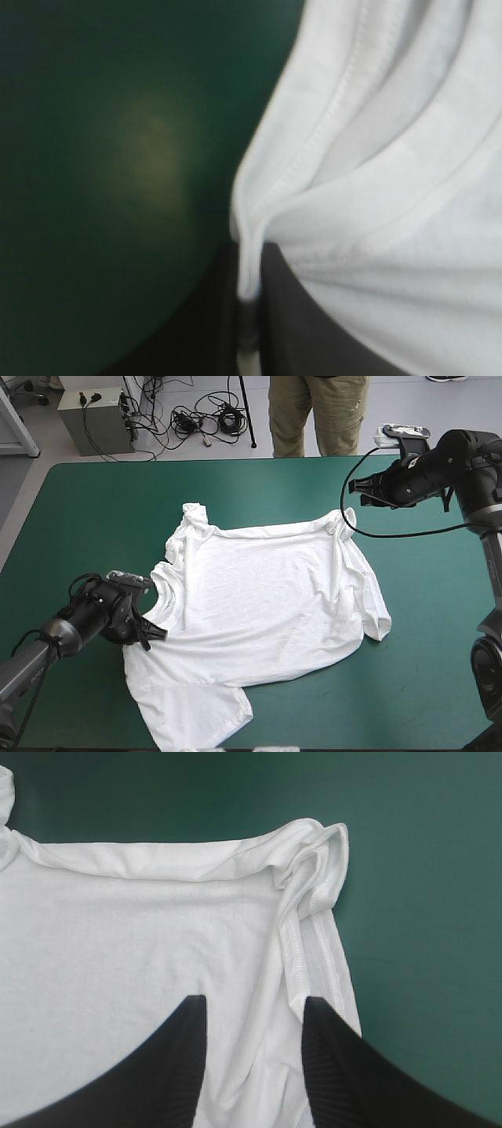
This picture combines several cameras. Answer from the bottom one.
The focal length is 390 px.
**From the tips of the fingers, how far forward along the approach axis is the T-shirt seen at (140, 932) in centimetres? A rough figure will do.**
25 cm

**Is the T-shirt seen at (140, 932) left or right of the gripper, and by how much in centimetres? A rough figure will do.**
Left: 11 cm

